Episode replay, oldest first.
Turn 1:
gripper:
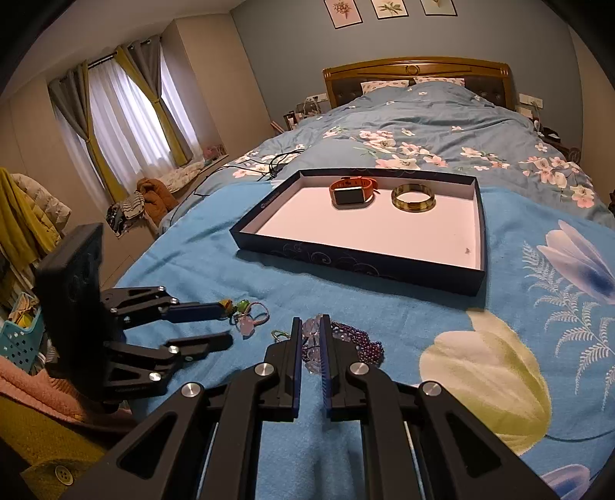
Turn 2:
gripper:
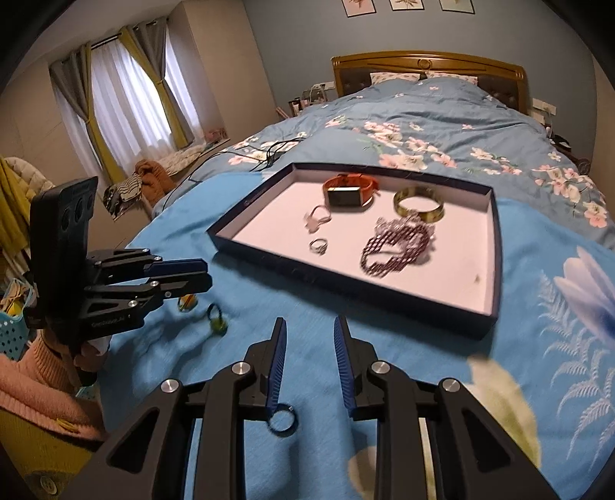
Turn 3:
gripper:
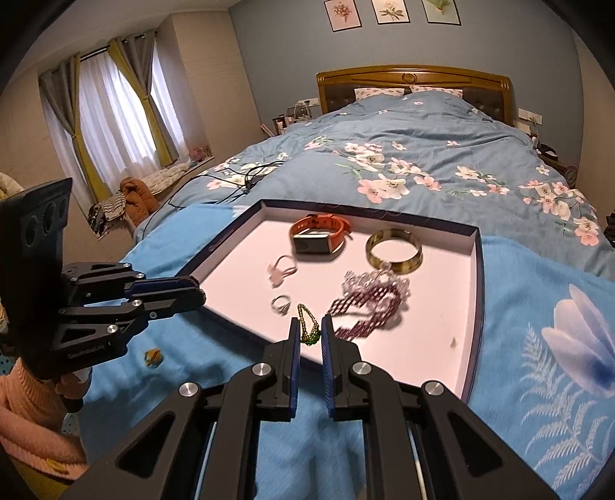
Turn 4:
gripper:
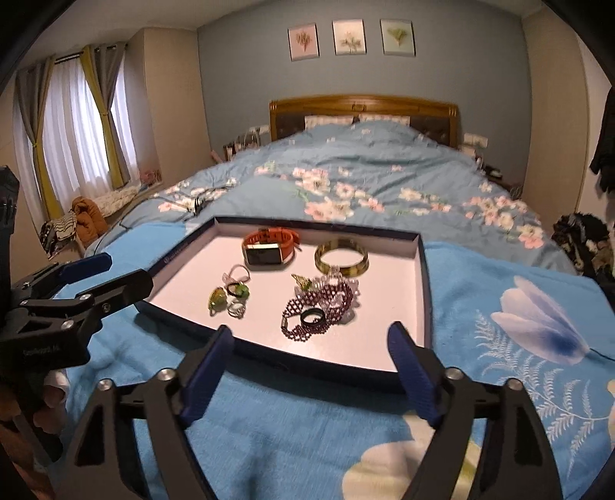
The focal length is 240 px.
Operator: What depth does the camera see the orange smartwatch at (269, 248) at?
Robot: ~0.264 m
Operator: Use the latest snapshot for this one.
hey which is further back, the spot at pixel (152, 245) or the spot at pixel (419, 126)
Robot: the spot at pixel (419, 126)
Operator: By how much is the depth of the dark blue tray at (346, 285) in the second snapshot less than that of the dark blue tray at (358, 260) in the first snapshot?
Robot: 0.038 m
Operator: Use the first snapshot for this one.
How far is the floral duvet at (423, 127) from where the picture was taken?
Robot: ~0.819 m
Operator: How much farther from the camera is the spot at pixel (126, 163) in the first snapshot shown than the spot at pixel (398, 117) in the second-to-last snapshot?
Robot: 0.654 m
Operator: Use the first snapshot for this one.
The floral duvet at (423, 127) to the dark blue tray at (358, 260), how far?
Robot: ~0.972 m
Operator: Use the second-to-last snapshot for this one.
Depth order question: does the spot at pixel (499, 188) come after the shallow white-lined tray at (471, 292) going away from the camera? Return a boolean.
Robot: true
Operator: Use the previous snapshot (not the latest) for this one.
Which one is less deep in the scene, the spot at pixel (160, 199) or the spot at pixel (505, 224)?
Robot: the spot at pixel (505, 224)
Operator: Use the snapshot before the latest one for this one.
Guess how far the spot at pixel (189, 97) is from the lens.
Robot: ~1.736 m
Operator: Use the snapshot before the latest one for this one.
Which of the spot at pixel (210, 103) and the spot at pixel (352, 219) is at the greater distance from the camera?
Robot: the spot at pixel (210, 103)
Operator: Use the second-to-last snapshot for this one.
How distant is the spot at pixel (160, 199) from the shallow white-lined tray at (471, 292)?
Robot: ~2.303 m
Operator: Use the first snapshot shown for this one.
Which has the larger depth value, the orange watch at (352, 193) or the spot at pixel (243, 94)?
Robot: the spot at pixel (243, 94)
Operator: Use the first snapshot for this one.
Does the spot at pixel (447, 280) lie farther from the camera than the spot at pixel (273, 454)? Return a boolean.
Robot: true
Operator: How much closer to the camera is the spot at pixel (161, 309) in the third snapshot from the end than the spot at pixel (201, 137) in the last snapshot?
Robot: 2.126 m
